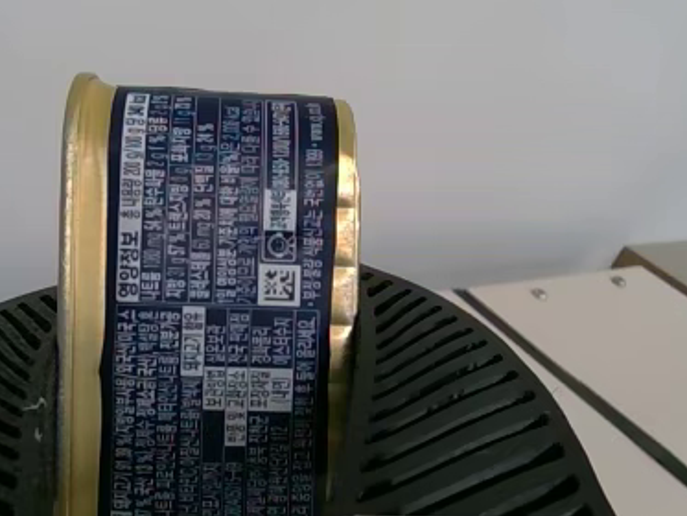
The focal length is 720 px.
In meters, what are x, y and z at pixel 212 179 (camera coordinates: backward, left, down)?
(-0.107, 0.020, -0.012)

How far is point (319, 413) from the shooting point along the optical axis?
4.31 inches

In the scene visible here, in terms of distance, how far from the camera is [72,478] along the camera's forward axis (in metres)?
0.102

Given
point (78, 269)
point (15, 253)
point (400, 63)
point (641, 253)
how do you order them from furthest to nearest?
point (641, 253) > point (400, 63) > point (15, 253) > point (78, 269)

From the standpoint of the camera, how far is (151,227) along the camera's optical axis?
0.105 meters

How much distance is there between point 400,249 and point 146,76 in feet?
0.897

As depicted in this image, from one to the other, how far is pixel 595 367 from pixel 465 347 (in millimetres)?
441

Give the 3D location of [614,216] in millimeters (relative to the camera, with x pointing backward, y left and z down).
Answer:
(-765, -271, -41)

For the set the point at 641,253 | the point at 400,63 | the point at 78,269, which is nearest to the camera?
the point at 78,269

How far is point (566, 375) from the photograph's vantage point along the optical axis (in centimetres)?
49.6

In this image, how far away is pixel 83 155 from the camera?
0.339ft

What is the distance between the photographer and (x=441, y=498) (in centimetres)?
8.2

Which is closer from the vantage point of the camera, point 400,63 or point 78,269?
point 78,269

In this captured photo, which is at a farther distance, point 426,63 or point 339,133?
point 426,63

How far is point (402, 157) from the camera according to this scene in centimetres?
51.8

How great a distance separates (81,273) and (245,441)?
0.116 feet

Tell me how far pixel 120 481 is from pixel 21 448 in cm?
2.2

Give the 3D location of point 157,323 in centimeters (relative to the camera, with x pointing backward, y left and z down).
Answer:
(-10.5, 2.8, 1.0)

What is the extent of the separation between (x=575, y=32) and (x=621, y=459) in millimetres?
304

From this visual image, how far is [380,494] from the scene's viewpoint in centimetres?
8.3

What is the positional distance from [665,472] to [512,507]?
16.28 inches

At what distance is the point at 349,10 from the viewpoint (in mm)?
419

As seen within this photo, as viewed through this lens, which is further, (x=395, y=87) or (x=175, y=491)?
(x=395, y=87)
